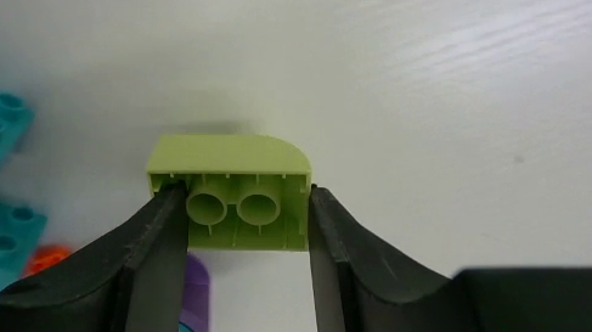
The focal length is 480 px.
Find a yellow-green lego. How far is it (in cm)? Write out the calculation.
Position in the image: (248, 181)
Opposite edges: (229, 135), (229, 248)
Size in pixels = 248 - 135 = 113 px
Actual size ≈ 3.5 cm
Depth = focal length × actual size / size in pixels = 480 × 3.5 / 113 = 14.9 cm
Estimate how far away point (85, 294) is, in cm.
6.7
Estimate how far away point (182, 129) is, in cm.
16.8
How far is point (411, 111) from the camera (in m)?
0.172
